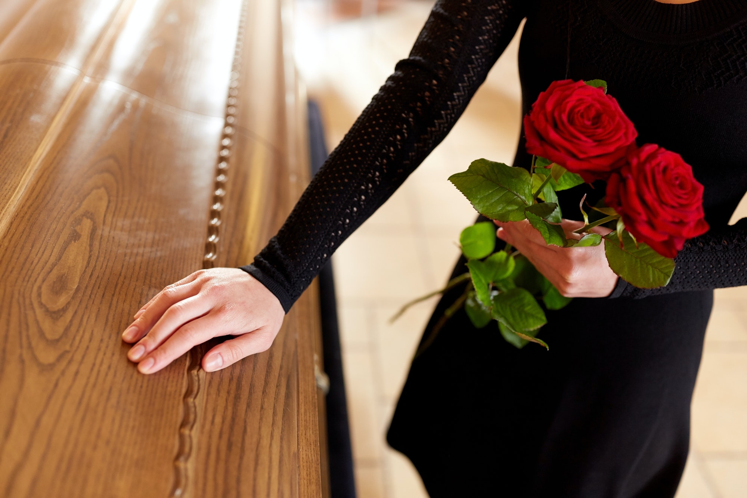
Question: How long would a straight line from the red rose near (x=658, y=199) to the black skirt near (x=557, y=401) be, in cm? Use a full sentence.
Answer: In the real scene, the red rose near (x=658, y=199) and the black skirt near (x=557, y=401) are separated by 45.8 cm, point to point.

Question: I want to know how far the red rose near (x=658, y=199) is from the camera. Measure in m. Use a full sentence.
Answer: The red rose near (x=658, y=199) appears at a camera distance of 0.602 m.

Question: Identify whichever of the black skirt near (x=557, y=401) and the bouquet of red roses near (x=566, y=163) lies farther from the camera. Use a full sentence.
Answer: Measured from the camera, the farther of the black skirt near (x=557, y=401) and the bouquet of red roses near (x=566, y=163) is the black skirt.

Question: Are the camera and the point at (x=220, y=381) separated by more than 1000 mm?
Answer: No.

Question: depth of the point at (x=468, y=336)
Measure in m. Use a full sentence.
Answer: The point at (x=468, y=336) lies at roughly 1.081 m from the camera.

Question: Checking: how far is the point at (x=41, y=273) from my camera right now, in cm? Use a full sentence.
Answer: The camera sees the point at (x=41, y=273) at a depth of 70.3 cm.

